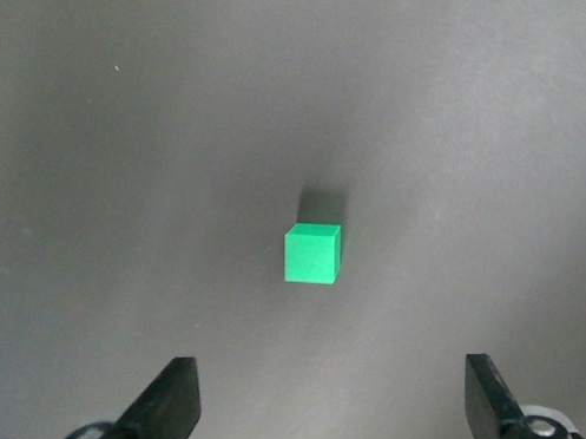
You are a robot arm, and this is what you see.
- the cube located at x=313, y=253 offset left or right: 0.025 m to the left.
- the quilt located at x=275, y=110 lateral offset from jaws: Quilt not visible.
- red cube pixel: No red cube in view.
